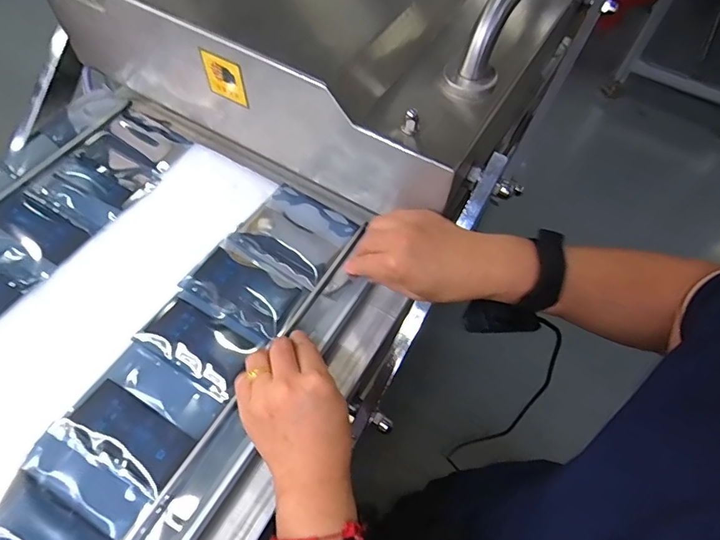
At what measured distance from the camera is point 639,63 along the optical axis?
1.661m

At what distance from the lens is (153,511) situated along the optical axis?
0.359 meters

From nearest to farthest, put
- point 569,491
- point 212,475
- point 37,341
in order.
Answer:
point 569,491 → point 212,475 → point 37,341

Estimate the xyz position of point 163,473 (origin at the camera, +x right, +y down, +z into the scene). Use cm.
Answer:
(-15.8, 16.3, 37.4)

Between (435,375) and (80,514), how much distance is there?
763 mm

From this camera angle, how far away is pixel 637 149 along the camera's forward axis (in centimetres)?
178.4

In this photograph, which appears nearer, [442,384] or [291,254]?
[291,254]

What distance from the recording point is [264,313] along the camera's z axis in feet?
1.471

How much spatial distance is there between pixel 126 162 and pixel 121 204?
5.8 cm

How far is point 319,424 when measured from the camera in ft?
1.097

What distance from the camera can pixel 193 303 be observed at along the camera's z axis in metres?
0.448

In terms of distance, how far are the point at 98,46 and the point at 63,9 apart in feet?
0.147

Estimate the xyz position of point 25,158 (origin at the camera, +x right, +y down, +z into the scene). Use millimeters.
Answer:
(-375, -125, 522)

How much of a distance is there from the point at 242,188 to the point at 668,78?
5.629 feet

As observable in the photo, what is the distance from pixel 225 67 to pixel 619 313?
0.416 m

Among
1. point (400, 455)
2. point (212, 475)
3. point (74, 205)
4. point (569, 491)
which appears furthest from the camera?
point (400, 455)

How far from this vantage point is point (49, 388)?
404mm

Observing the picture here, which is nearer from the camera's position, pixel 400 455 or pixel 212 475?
pixel 212 475

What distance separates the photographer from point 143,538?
349 millimetres

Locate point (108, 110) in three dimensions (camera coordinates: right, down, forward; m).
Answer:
(-0.305, -0.194, 0.565)

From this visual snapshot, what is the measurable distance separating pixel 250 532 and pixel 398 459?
67.9 centimetres

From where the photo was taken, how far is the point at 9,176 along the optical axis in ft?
1.664

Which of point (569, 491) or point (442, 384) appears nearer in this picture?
point (569, 491)
